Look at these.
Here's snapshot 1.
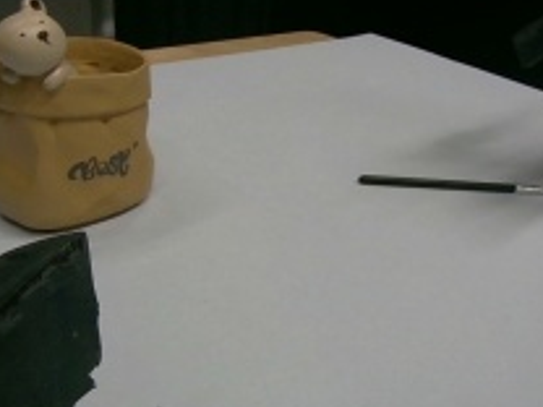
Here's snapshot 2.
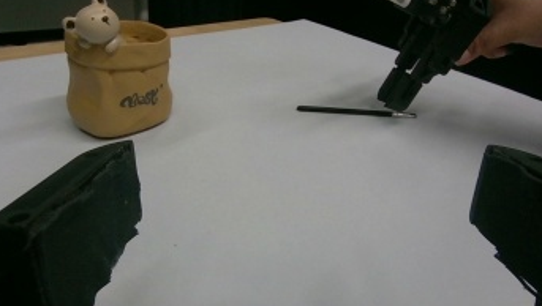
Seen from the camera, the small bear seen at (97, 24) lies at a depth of 22.3 centimetres.
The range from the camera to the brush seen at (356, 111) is 38.8 centimetres.
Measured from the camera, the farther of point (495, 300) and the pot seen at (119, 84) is the pot seen at (119, 84).
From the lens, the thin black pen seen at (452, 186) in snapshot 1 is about 38.2 centimetres away.
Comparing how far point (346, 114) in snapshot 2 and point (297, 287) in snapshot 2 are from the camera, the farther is point (346, 114) in snapshot 2.
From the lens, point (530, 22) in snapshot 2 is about 31.1 centimetres away.
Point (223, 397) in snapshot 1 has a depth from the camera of 20.4 centimetres.
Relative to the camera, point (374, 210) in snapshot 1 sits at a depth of 34.3 centimetres.
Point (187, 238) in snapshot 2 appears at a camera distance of 20.4 centimetres.
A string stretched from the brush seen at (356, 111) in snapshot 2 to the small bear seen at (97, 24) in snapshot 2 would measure 27.1 centimetres.
